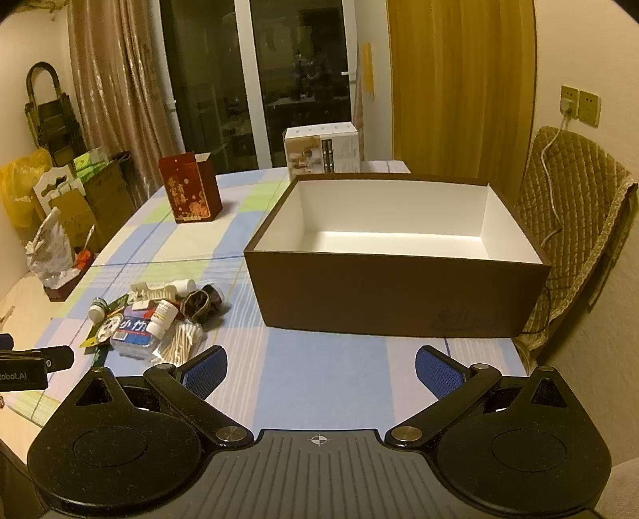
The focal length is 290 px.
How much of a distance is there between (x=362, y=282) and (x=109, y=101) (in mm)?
2181

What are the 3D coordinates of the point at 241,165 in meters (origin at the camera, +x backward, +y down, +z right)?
(-2.032, -0.812, -0.564)

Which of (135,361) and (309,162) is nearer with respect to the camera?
(135,361)

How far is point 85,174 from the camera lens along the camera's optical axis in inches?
41.82

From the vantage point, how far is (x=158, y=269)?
1.774ft

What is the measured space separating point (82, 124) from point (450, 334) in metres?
2.523

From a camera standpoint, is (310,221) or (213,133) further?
(213,133)

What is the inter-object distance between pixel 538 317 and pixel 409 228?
53.8 centimetres

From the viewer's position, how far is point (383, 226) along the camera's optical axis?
1.787 feet

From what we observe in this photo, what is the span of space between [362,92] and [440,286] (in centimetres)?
144.8

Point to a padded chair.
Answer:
(575, 240)

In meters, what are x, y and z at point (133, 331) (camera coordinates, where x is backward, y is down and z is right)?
(-0.365, 0.078, -0.264)

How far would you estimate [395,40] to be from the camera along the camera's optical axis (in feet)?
2.075

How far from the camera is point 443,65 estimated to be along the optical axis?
2.179 feet

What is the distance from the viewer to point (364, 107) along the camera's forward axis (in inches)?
55.16

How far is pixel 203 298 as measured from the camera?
39.1cm

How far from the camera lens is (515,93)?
2.234 feet

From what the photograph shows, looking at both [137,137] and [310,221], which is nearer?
[310,221]
